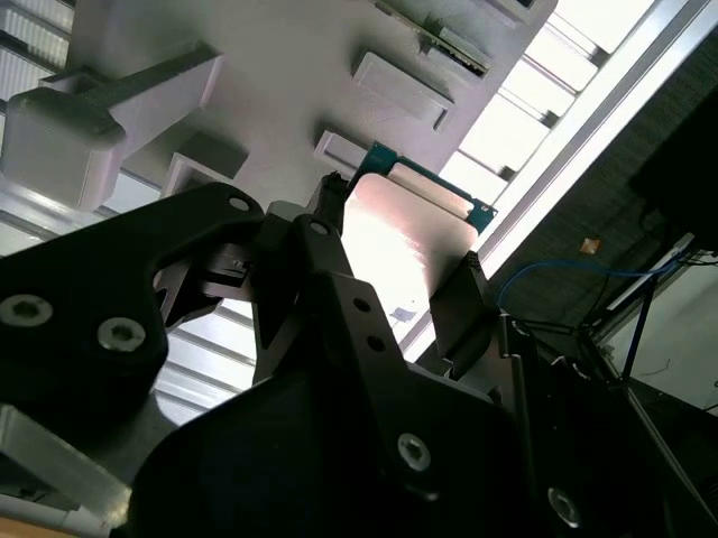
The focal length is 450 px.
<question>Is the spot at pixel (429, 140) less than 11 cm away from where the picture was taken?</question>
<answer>no</answer>
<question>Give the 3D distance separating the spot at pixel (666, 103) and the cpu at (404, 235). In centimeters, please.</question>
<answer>117.2</answer>
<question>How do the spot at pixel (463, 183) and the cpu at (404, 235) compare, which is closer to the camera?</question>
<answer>cpu at (404, 235)</answer>
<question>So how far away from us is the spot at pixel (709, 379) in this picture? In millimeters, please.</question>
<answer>1311</answer>
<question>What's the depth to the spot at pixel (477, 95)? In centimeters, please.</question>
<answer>24.7</answer>
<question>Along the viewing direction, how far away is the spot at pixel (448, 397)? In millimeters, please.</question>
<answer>86</answer>
